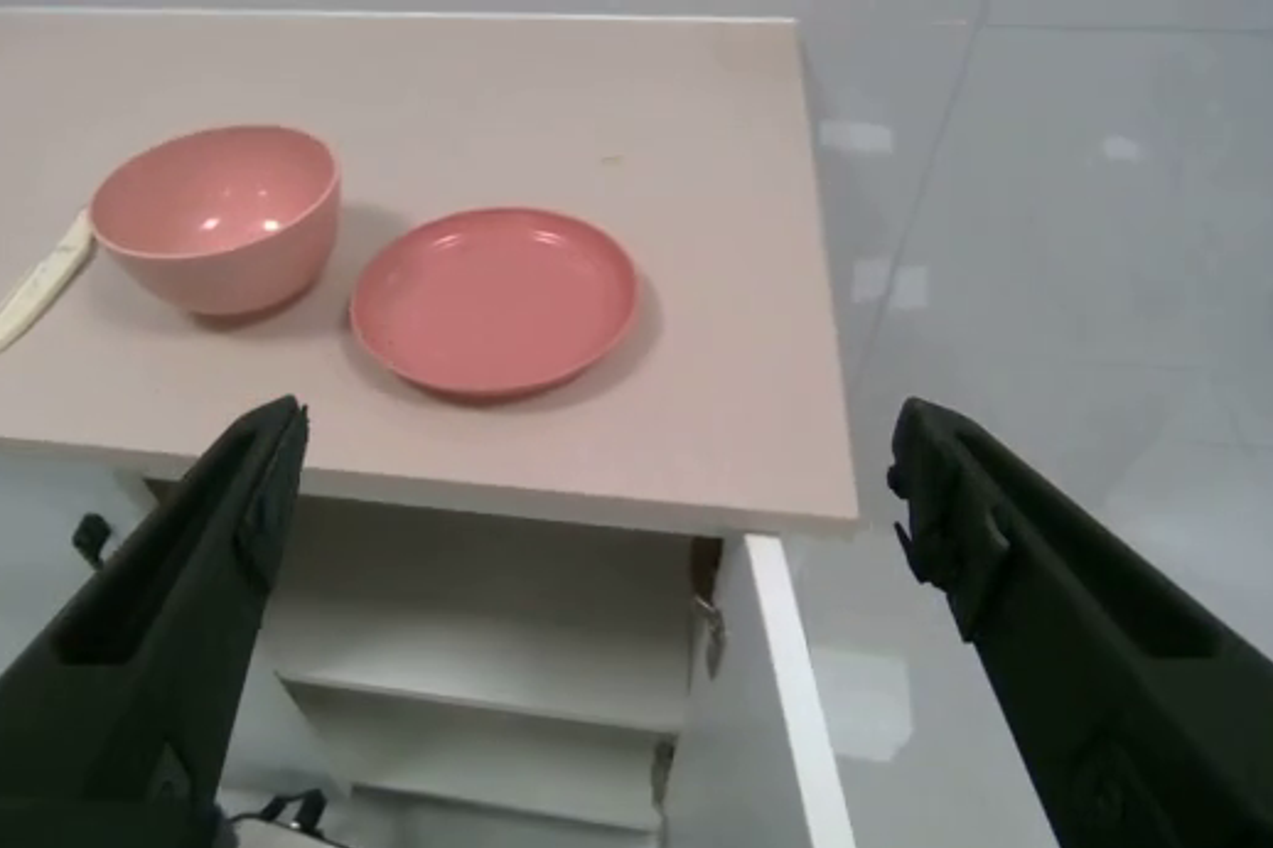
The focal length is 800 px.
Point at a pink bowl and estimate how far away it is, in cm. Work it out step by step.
Location: (215, 212)
Opposite edges: (92, 219), (335, 219)
Apparent span = 335 - 92 = 243 px
Actual span ≈ 14.4 cm
Distance = focal length · actual span / apparent span = 800 · 14.4 / 243 = 47.4 cm
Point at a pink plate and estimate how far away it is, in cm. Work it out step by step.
Location: (492, 306)
Opposite edges: (352, 303), (635, 303)
Apparent span = 635 - 352 = 283 px
Actual span ≈ 16.5 cm
Distance = focal length · actual span / apparent span = 800 · 16.5 / 283 = 46.6 cm
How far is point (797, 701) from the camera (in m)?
0.337
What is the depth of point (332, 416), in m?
0.431
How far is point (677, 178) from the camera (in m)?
0.568
